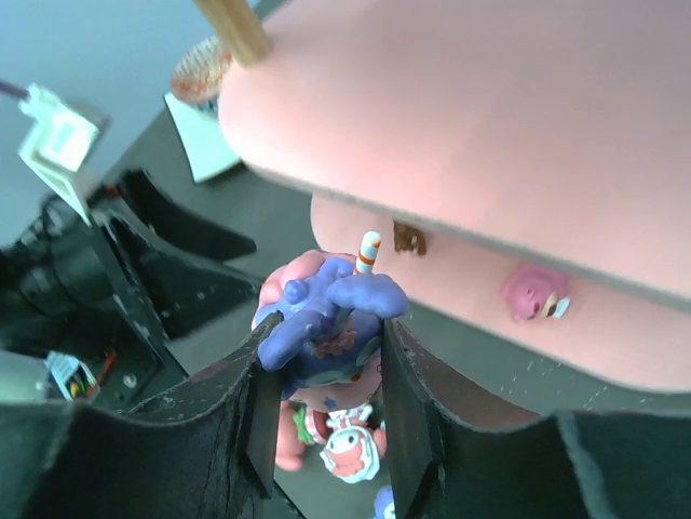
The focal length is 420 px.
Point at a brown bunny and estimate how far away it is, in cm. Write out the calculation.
Pixel: (408, 238)
Endpoints: (394, 238), (424, 238)
Apparent span = 424 - 394 = 30 px
Actual span ≈ 2.7 cm
Depth = focal length · actual span / apparent span = 420 · 2.7 / 30 = 37.8 cm
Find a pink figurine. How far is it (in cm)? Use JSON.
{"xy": [536, 292], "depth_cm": 29.8}
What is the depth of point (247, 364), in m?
0.10
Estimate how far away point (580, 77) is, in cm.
20.5
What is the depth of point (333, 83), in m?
0.27
